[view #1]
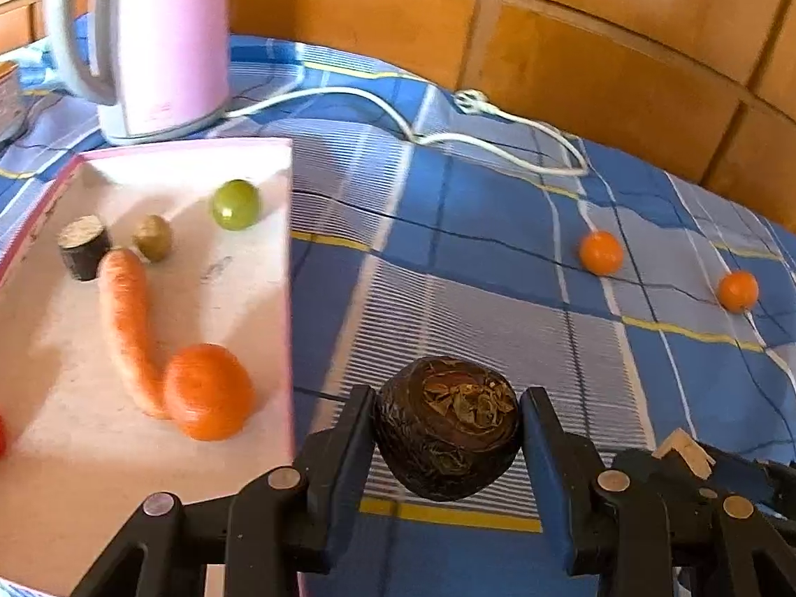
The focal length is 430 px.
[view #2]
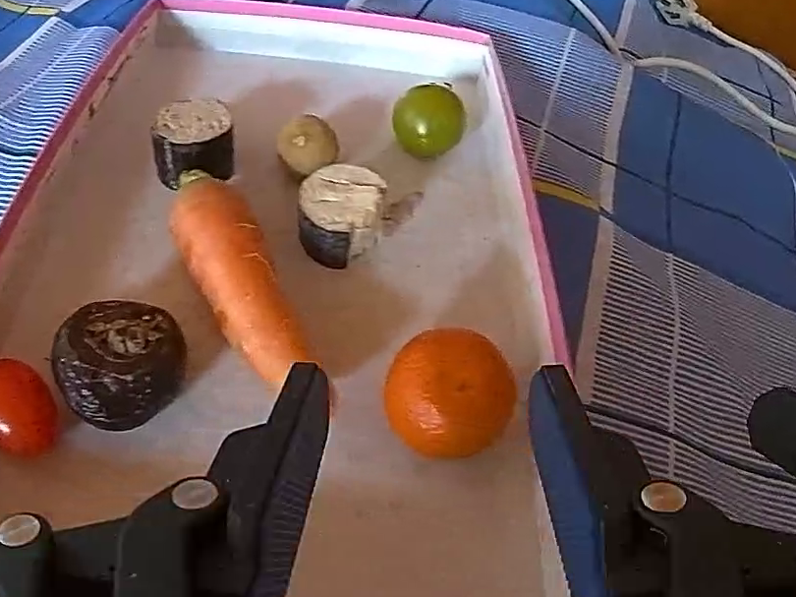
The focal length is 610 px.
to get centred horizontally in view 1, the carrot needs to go right.
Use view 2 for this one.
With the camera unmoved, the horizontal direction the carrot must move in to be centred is right.
